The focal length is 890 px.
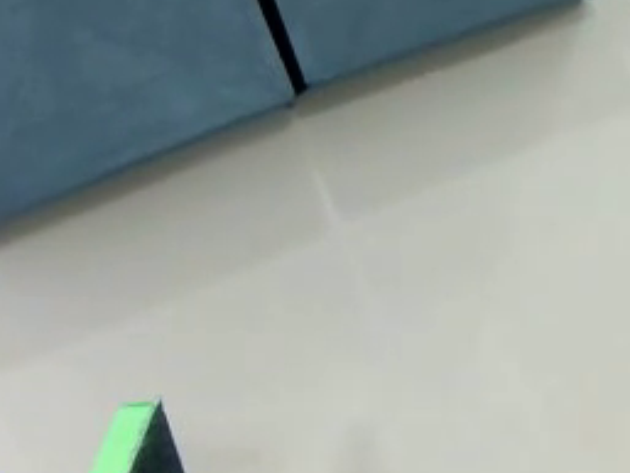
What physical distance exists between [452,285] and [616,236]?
11.0cm

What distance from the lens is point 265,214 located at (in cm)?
53.2

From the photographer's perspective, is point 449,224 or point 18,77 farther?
point 449,224

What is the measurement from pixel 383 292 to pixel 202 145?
141 millimetres

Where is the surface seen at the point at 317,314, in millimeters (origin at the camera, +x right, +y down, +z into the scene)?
(1, 46, 518)

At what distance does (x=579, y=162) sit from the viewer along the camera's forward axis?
0.546 metres

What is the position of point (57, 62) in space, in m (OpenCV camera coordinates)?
(-0.143, -0.093, 0.471)

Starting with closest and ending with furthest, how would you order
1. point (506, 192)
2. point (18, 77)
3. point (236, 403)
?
1. point (18, 77)
2. point (236, 403)
3. point (506, 192)

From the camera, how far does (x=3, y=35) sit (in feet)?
1.531

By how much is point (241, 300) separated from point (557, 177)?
20.9 centimetres

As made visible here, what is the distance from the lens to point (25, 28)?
468 mm

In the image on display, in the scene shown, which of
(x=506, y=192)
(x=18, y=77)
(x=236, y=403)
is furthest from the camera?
(x=506, y=192)

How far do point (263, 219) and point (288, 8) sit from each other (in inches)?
4.94

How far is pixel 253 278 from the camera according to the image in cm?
52.3

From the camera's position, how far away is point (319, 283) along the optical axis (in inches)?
20.60

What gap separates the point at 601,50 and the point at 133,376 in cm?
36.5

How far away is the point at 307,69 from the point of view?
49.0cm

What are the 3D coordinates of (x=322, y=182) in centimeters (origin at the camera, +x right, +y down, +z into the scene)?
(0.4, -3.2, 53.7)

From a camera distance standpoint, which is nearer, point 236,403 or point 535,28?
point 236,403

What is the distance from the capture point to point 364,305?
1.709ft

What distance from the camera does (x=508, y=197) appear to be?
538mm

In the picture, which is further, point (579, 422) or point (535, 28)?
point (535, 28)

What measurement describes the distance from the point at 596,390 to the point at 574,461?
0.148 feet
